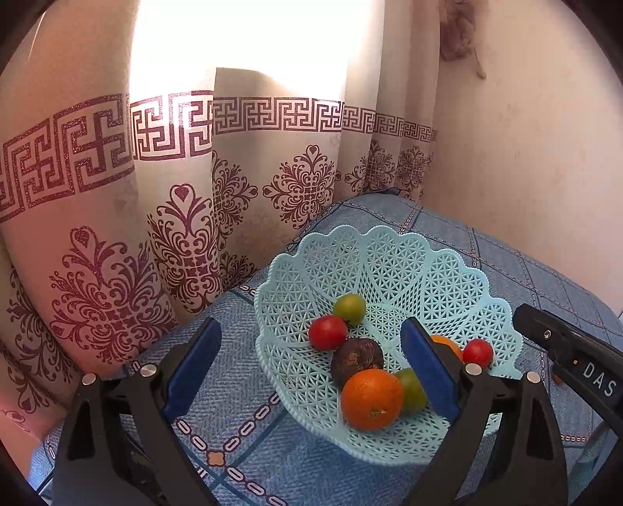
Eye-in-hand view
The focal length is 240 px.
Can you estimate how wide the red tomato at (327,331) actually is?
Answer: 3.0 cm
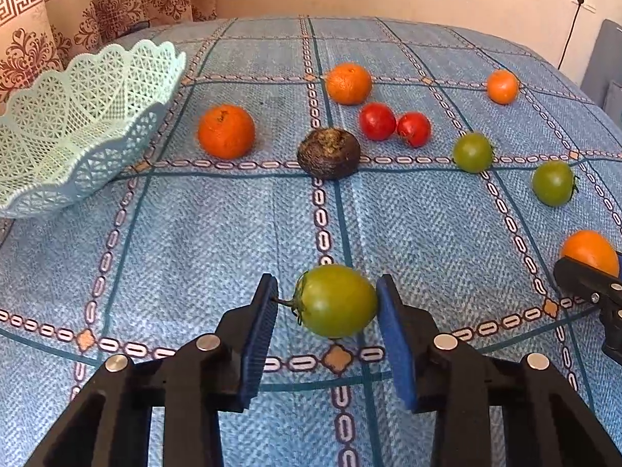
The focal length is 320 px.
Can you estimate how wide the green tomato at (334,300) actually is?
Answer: 3.0 cm
